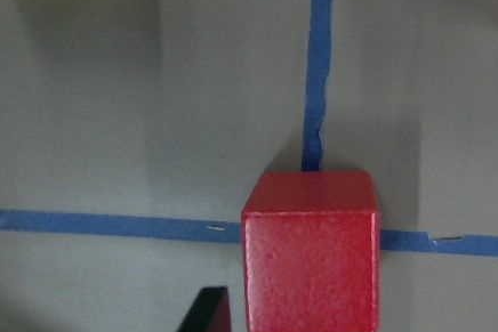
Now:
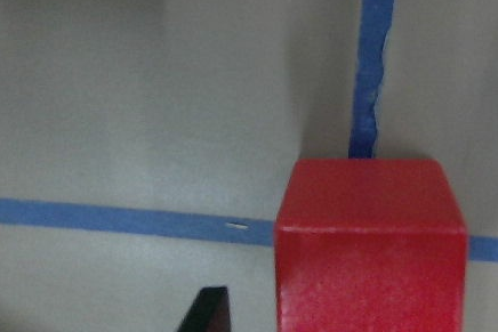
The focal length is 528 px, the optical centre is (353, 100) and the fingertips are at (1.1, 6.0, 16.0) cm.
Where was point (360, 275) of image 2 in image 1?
[303, 246]
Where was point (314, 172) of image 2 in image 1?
[273, 180]
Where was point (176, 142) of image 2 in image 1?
[169, 162]
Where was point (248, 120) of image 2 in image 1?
[224, 144]
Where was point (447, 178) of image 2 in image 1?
[375, 184]
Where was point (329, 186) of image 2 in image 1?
[283, 188]
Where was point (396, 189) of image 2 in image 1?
[333, 189]
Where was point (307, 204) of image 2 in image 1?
[266, 198]
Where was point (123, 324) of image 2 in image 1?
[124, 313]
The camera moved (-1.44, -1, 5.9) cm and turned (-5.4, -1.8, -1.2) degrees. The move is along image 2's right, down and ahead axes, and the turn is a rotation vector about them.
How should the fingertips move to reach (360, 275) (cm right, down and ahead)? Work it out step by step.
In image 1: (303, 246)
Lens distortion: small
With the camera's turn undone = (303, 246) rotated by (5.4, 1.8, 1.2) degrees = (318, 192)
Parallax in y = 192 - 275 = -83 px
Pixels from centre = 192 - 100 = 92 px
Depth = (focal length * move down - pixels from centre * move ahead) / parallax = (528 * (-1) - 92 * 5.9) / (-83) = (-528 - 542.8) / (-83) = -1070.8 / (-83) = 12.9 cm
Right of the camera = (x - centre x) * depth / focal length = (360 - 353) * 12.9 / 528 = 0.2 cm
Down from the camera = (y - centre y) * depth / focal length = (275 - 100) * 12.9 / 528 = 4.3 cm
Offset = (right, down, depth) - fingertips = (0.2, 4.3, 12.9) - (1.1, 6.0, 16.0) = (-0.9, -1.7, -3.1) cm
If I closed now, would that point be between the fingertips? no
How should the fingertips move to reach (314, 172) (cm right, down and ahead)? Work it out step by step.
In image 1: (273, 180)
Lens distortion: small
With the camera's turn undone = (273, 180) rotated by (5.4, 1.8, 1.2) degrees = (289, 128)
Parallax in y = 128 - 172 = -44 px
Pixels from centre = 128 - 100 = 28 px
Depth = (focal length * move down - pixels from centre * move ahead) / parallax = (528 * (-1) - 28 * 5.9) / (-44) = (-528 - 165.2) / (-44) = -693.2 / (-44) = 15.8 cm
Right of the camera = (x - centre x) * depth / focal length = (314 - 353) * 15.8 / 528 = -1.2 cm
Down from the camera = (y - centre y) * depth / focal length = (172 - 100) * 15.8 / 528 = 2.2 cm
Offset = (right, down, depth) - fingertips = (-1.2, 2.2, 15.8) - (1.1, 6.0, 16.0) = (-2.3, -3.8, -0.2) cm
If I closed now, would that point be between the fingertips? no
